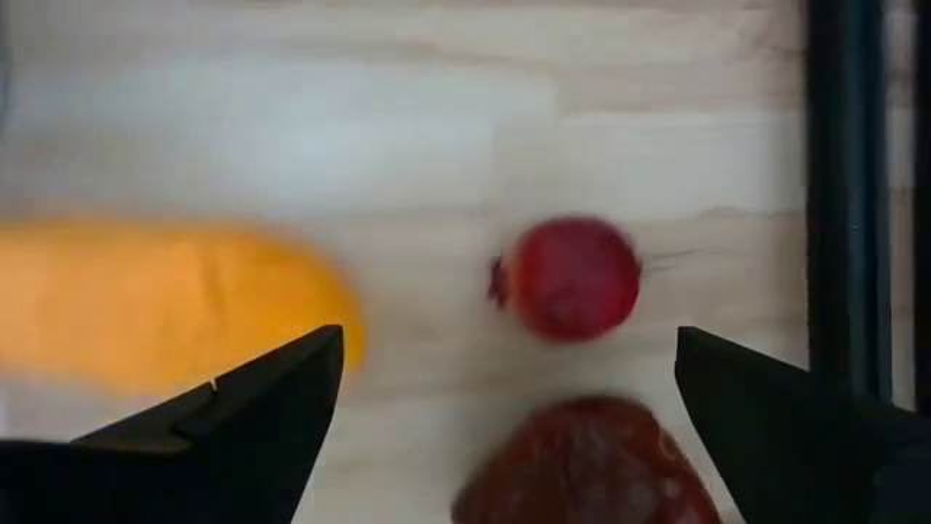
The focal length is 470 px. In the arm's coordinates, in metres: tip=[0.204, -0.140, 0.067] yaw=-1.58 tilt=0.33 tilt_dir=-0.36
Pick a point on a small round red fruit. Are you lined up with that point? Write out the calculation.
Small round red fruit: at (566, 277)
Going straight down, the gripper lands at: (469, 301)
Gap right in the picture ≈ 0.027 m
Gap up in the picture ≈ 0.012 m
Picture right, in the arm's axes = (cos(yaw), sin(yaw)) = (cos(-1.58), sin(-1.58)) = (-0.009, -1.000)
Picture up, in the arm's axes = (-sin(yaw), cos(yaw)) = (1.000, -0.009)
Move = gap right × picture right + gap up × picture up = 0.027 × (-0.009, -1.000) + 0.012 × (1.000, -0.009) = (0.012, -0.027) m
New position = tip + move = (0.204, -0.140) + (0.012, -0.027) = (0.216, -0.167) m
Distance to move = √(0.012² + (-0.027)²) = 0.030 m
Lined up (within 0.02 m)? 0.030 ≥ 0.02, so no
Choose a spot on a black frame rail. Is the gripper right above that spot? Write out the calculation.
Black frame rail: at (842, 189)
Going straight down, the gripper lands at: (469, 301)
Gap right in the picture ≈ 0.159 m
Gap up in the picture ≈ 0.046 m
Picture right, in the arm's axes = (cos(yaw), sin(yaw)) = (cos(-1.58), sin(-1.58)) = (-0.009, -1.000)
Picture up, in the arm's axes = (-sin(yaw), cos(yaw)) = (1.000, -0.009)
Move = gap right × picture right + gap up × picture up = 0.159 × (-0.009, -1.000) + 0.046 × (1.000, -0.009) = (0.045, -0.159) m
New position = tip + move = (0.204, -0.140) + (0.045, -0.159) = (0.249, -0.299) m
Distance to move = √(0.045² + (-0.159)²) = 0.165 m
Lined up (within 0.02 m)? 0.165 ≥ 0.02, so no
